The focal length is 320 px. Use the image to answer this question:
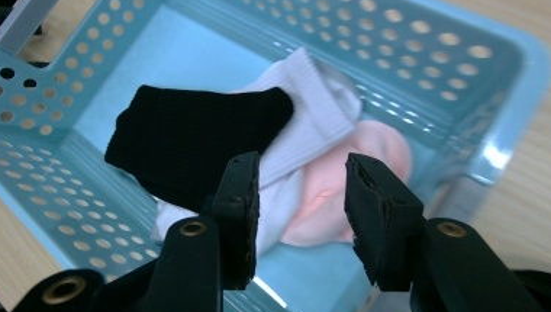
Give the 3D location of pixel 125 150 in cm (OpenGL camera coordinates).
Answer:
(-11.3, 0.4, -23.6)

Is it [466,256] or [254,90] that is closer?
[466,256]

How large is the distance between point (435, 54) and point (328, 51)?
0.084 metres

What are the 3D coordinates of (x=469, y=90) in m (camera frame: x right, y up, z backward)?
(0.107, 0.036, -0.173)

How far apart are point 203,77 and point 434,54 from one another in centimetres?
17.3

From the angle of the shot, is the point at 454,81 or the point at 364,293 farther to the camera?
the point at 364,293

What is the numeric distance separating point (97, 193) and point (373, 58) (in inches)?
8.99

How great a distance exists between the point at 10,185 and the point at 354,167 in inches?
8.04

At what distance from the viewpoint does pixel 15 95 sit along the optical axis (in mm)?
232

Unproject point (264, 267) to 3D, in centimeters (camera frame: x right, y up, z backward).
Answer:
(-0.7, -7.6, -21.4)

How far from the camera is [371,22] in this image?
177 millimetres

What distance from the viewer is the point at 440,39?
15.7cm

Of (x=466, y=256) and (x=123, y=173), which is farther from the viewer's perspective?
(x=123, y=173)

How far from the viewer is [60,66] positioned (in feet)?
0.808

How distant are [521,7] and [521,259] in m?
0.167

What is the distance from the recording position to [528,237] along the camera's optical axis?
18.6cm

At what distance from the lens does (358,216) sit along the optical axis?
0.091 meters

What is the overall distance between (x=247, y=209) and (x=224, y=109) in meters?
0.147

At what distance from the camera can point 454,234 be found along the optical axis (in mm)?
68

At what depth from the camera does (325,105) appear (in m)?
0.201

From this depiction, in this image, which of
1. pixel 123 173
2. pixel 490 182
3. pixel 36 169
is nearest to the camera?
pixel 490 182

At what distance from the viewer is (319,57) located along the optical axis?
238mm

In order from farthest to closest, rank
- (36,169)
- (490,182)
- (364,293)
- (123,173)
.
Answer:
1. (123,173)
2. (36,169)
3. (364,293)
4. (490,182)
